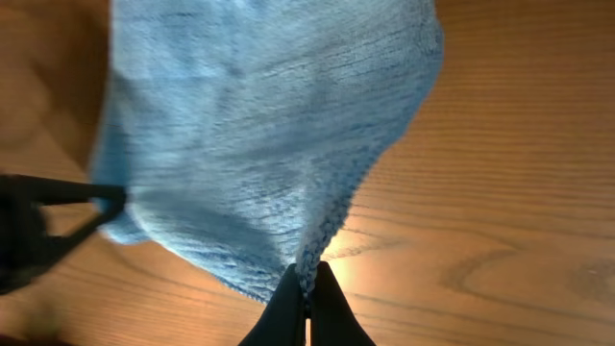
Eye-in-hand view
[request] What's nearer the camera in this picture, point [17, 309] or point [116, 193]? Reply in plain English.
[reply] The closer one is point [116, 193].
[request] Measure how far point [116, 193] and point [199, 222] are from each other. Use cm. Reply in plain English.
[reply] Roughly 7.6 cm in a straight line.
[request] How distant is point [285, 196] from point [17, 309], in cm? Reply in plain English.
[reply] Just about 40.3 cm.
